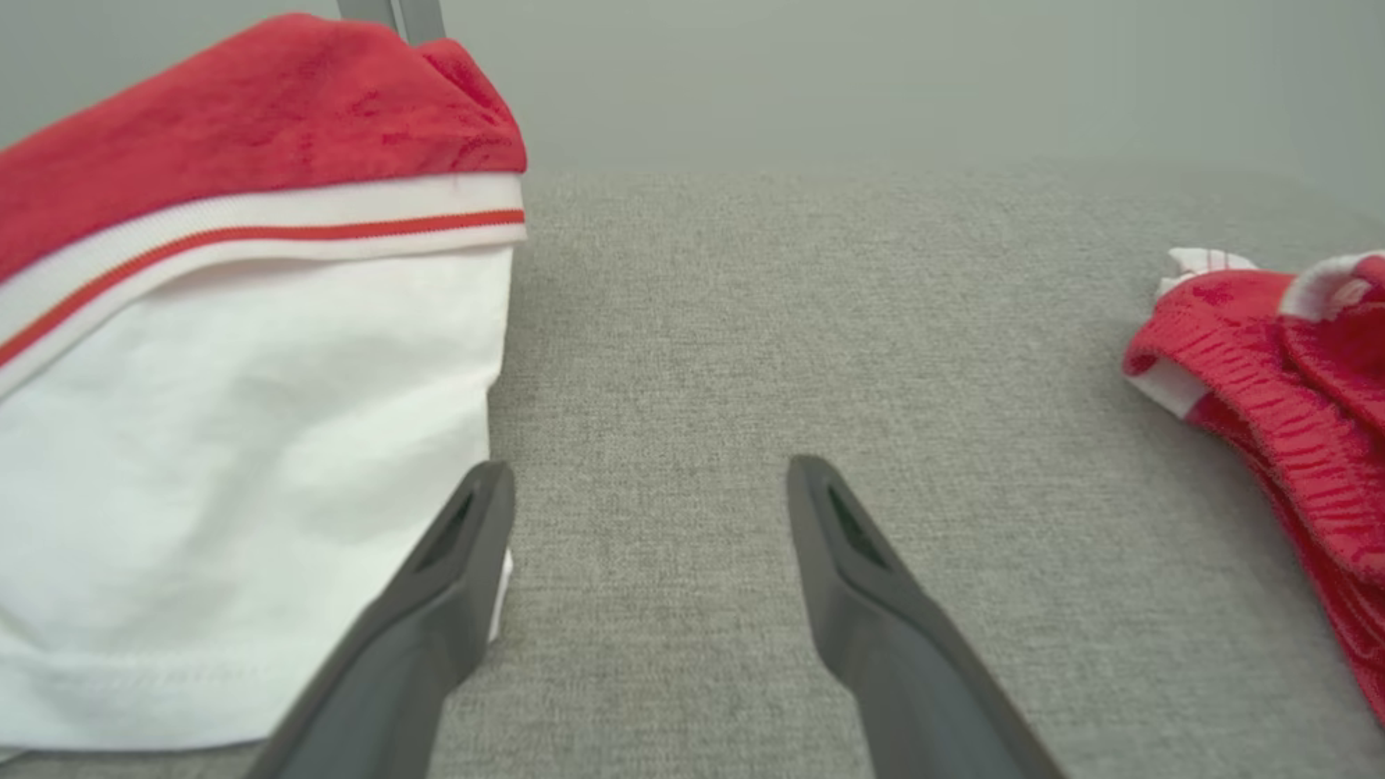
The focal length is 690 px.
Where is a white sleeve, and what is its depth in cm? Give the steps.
Location: (150, 511)
Edges: (168, 285), (201, 746)
Size in pixels = sqrt((201 - 168)**2 + (746 - 285)**2) = 462 px
True size ~ 9.0 cm
Depth = focal length * true size / size in pixels = 690 * 9.0 / 462 = 13.4 cm
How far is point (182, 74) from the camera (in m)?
0.147
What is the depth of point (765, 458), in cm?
17.4
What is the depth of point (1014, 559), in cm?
15.3
